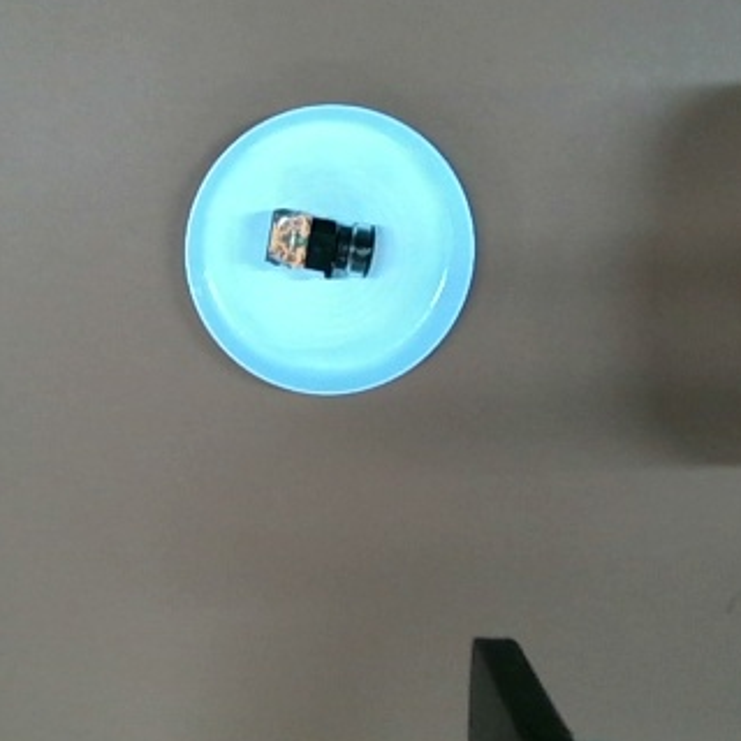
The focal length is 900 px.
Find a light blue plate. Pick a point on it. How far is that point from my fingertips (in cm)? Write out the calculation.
Where the fingertips would meet: at (205, 687), depth ≈ 16.4 cm
Light blue plate: at (313, 336), depth ≈ 59.8 cm
Ahead = object depth − fingertip depth = 59.8 − 16.4 = 43.4 cm
Right of the fingertips ≈ 4.5 cm
Down from the fingertips ≈ -7.0 cm
Total distance = √(ahead² + right² + down²) = √(43.4² + 4.5² + (-7.0)²) = 44.2 cm
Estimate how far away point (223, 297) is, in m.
0.590
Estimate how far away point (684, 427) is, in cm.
61.8
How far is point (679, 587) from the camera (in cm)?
63.9
